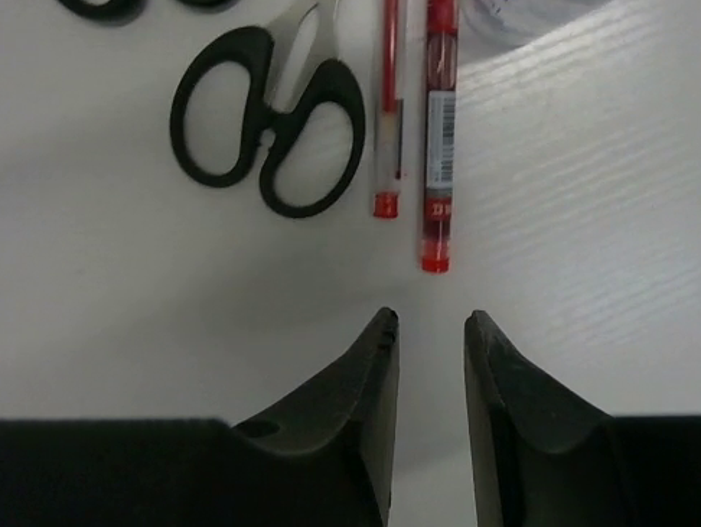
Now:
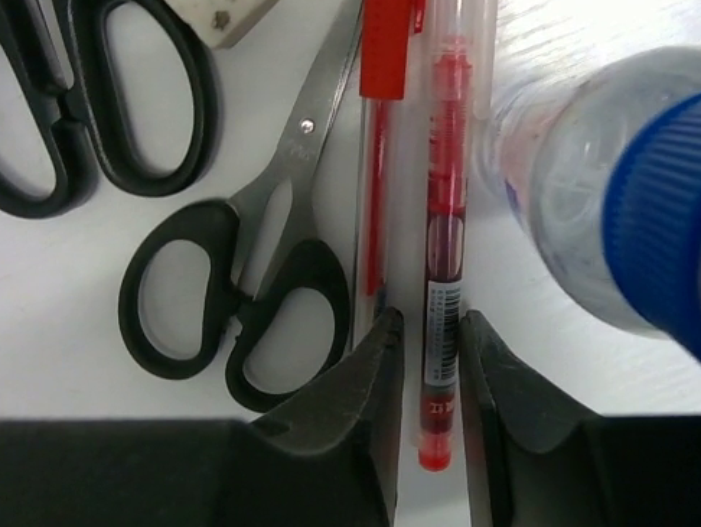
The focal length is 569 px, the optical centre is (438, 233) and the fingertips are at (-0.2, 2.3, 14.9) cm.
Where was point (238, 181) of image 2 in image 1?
[274, 10]
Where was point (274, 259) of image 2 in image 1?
[303, 77]
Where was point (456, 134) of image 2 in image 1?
out of view
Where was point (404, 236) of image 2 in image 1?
[410, 58]
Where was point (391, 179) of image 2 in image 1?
[400, 10]
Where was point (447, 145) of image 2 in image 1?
out of view
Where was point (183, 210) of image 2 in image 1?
[227, 34]
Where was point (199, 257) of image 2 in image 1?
[241, 76]
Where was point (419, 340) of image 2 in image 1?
[420, 149]
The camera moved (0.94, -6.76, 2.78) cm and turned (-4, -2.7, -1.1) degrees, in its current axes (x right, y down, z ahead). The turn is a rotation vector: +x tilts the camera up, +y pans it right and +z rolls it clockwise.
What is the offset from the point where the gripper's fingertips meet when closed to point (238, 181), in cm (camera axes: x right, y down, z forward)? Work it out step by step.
In image 1: (274, 10)
Lens distortion: small
Without the rotation = (274, 10) rotated by (4, 2.7, 1.1) degrees = (303, -37)
Disparity in y = -37 - 181 = -218 px
Pixels from centre = -37 - 233 = -270 px
Depth = (focal length * move down - pixels from centre * move ahead) / disparity = (569 * (-6.76) - (-270) * 2.78) / (-218) = (-3846.44 - (-750.6)) / (-218) = -3095.84 / (-218) = 14.2 cm
Right of the camera = (x - centre x) * depth / focal length = (238 - 438) * 14.2 / 569 = -5.0 cm
Down from the camera = (y - centre y) * depth / focal length = (181 - 233) * 14.2 / 569 = -1.3 cm
Offset = (right, down, depth) - fingertips = (-5.0, -1.3, 14.2) - (-0.2, 2.3, 14.9) = (-4.8, -3.6, -0.7) cm
If I closed now, would that point be between the fingertips? no
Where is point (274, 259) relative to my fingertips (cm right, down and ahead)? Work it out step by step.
In image 1: (303, 77)
Lens distortion: small
Without the rotation = (303, 77) rotated by (4, 2.7, 1.1) degrees = (332, 33)
Disparity in y = 33 - 259 = -226 px
Pixels from centre = 33 - 233 = -200 px
Depth = (focal length * move down - pixels from centre * move ahead) / disparity = (569 * (-6.76) - (-200) * 2.78) / (-226) = (-3846.44 - (-556)) / (-226) = -3290.44 / (-226) = 14.6 cm
Right of the camera = (x - centre x) * depth / focal length = (274 - 438) * 14.6 / 569 = -4.2 cm
Down from the camera = (y - centre y) * depth / focal length = (259 - 233) * 14.6 / 569 = 0.7 cm
Offset = (right, down, depth) - fingertips = (-4.2, 0.7, 14.6) - (-0.2, 2.3, 14.9) = (-4.0, -1.6, -0.3) cm
If I closed now, would that point be between the fingertips? maybe
